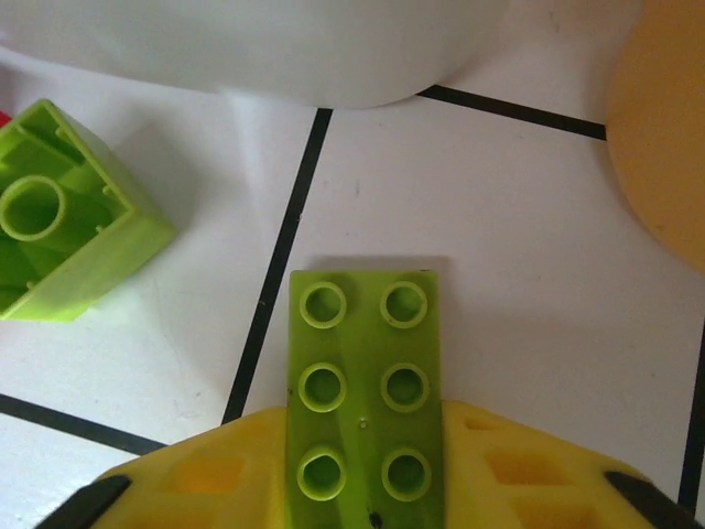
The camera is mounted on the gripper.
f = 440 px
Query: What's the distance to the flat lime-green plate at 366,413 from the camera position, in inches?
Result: It's about 3.5 in away.
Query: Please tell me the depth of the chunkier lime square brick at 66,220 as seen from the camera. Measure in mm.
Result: Its depth is about 84 mm.
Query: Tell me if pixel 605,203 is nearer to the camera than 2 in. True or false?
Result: False
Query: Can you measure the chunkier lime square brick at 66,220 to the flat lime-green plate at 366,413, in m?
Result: Around 0.070 m.
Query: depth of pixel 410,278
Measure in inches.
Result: About 3.7 in from the camera.
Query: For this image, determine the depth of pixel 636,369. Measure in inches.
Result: Somewhere near 3.8 in.
